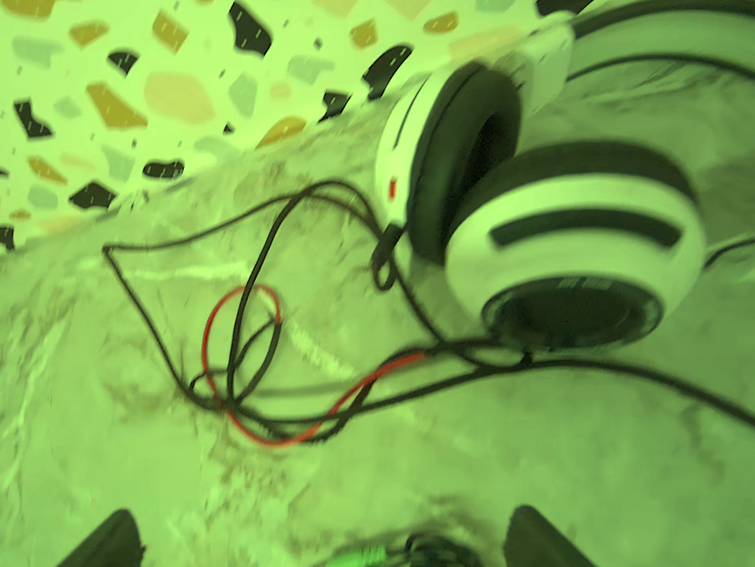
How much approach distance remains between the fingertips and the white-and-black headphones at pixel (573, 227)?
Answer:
About 8.6cm.
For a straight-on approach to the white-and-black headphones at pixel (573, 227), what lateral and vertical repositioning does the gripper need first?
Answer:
Right by 9.4cm, up by 3.5cm.
